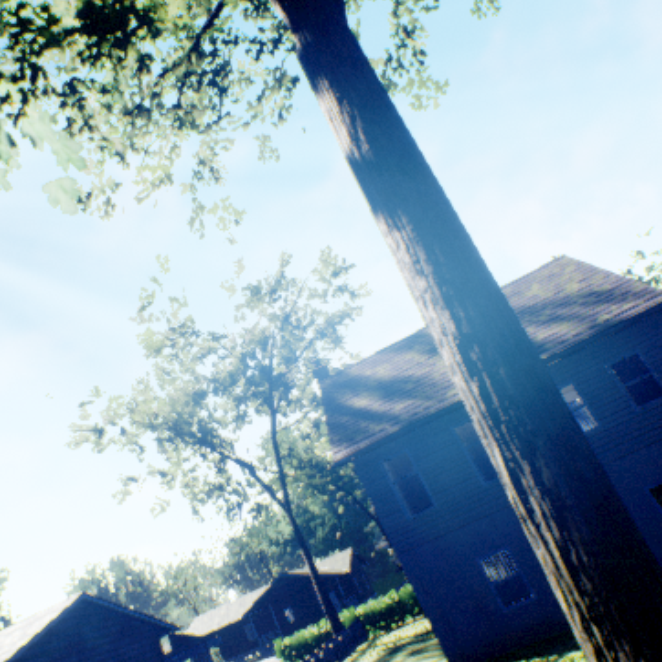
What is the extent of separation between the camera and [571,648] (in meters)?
14.9

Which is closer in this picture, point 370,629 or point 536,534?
point 536,534

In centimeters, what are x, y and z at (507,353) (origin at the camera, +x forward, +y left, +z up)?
(346, -96, -14)

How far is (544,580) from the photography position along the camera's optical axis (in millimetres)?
17436

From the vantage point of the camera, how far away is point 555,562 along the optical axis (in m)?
3.16

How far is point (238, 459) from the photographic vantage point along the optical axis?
3667cm

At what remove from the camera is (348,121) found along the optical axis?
14.0 ft

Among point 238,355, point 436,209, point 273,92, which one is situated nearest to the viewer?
point 436,209

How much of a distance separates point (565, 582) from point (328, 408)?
66.5 feet

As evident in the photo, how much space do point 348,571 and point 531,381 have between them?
62.8 metres

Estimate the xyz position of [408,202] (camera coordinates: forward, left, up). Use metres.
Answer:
(3.91, -0.46, 0.81)

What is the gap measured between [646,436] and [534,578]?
17.0 ft

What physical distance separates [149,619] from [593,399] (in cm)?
1906

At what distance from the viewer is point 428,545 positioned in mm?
18328

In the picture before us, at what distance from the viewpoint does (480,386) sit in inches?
137

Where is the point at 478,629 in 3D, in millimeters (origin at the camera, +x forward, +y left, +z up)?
(17356, -4145, -8729)

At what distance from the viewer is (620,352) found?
18962mm

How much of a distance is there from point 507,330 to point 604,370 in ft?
55.5

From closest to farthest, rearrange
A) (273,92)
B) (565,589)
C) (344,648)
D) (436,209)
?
(565,589), (436,209), (273,92), (344,648)

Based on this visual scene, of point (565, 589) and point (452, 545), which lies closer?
point (565, 589)

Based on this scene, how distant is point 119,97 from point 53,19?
6004mm

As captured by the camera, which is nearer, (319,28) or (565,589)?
(565,589)

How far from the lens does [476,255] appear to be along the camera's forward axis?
3.80 meters
